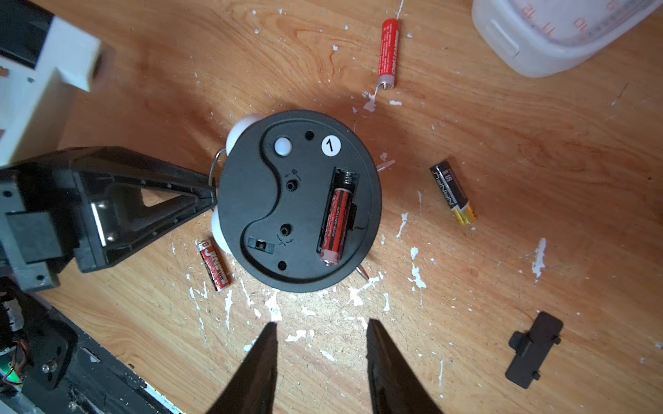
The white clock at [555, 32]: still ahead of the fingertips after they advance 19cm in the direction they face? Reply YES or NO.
NO
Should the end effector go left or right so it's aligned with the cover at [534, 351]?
Looks like right.
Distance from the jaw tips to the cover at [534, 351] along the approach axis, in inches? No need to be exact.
That'd be 2in.
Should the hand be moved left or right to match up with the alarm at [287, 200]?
Left, judging by the image.
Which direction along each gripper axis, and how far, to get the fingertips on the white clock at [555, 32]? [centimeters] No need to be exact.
Go 15cm right, 11cm up and 12cm forward.
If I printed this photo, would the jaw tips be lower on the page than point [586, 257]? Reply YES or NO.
YES.
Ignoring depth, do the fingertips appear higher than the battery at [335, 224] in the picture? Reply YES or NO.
NO.
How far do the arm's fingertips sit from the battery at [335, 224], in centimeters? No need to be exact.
7cm away.
